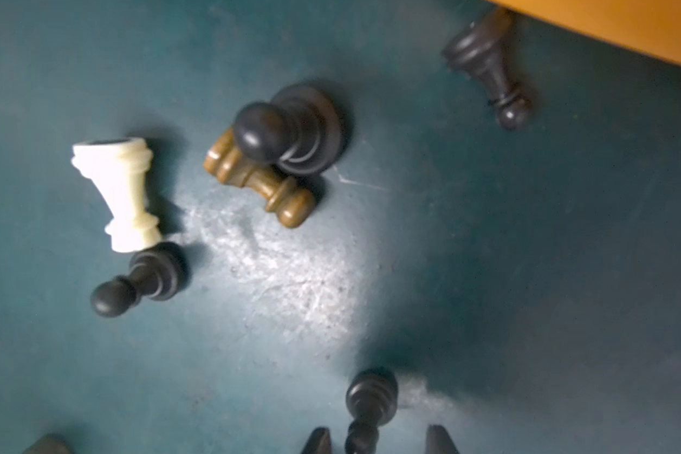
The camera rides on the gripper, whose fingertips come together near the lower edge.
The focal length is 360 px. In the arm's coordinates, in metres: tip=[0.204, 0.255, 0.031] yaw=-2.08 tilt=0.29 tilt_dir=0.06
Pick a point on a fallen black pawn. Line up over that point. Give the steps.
Fallen black pawn: at (369, 408)
Spot straight below the gripper: (369, 442)
Offset right in the image ≈ -0.001 m
Offset up in the image ≈ 0.003 m
Image right, in the arm's axes = (cos(yaw), sin(yaw)) = (cos(-2.08), sin(-2.08)) = (-0.487, -0.873)
Image up, in the arm's axes = (-sin(yaw), cos(yaw)) = (0.873, -0.487)
Move = offset right · image right + offset up · image up = -0.001 · (-0.487, -0.873) + 0.003 · (0.873, -0.487) = (0.003, -0.001) m
New position = tip + move = (0.204, 0.255) + (0.003, -0.001) = (0.207, 0.254) m
Length of the move = √(0.003² + (-0.001)²) = 0.003 m
Lined up before the move (within 0.02 m)? 0.003 < 0.02, so yes
